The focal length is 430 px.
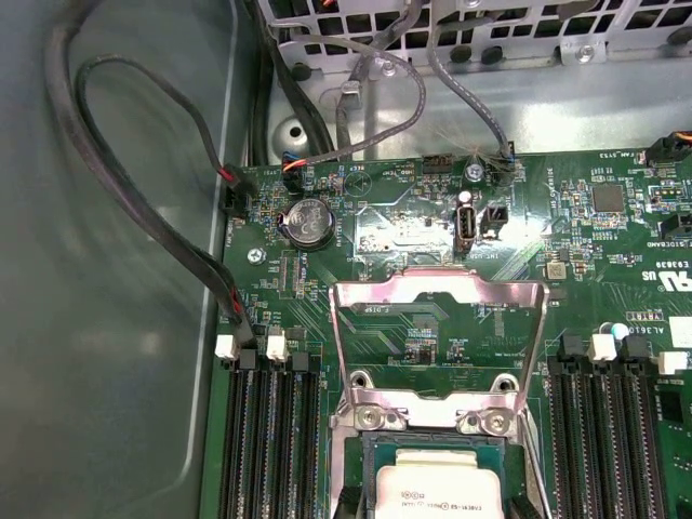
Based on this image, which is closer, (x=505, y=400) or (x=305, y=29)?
(x=505, y=400)

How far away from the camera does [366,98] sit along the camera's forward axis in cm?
21.3

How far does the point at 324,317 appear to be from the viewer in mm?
177

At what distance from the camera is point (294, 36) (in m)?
0.201

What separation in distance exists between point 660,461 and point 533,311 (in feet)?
0.208

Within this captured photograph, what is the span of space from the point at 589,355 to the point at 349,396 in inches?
3.49

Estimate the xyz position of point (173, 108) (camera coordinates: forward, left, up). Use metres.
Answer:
(0.156, 0.063, 0.057)

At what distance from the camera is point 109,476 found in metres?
0.122

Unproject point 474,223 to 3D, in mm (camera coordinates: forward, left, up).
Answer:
(173, -52, 17)

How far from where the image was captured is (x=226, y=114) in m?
0.201

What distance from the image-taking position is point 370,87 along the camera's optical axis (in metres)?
0.213

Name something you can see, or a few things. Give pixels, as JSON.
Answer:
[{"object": "cpu cover", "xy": [438, 290]}]

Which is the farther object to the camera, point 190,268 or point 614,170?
point 614,170

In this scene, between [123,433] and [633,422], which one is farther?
[633,422]

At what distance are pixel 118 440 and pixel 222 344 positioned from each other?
4.7 cm

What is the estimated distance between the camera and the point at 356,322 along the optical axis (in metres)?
0.175

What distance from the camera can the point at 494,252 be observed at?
0.174m

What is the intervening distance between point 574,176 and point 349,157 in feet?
0.313
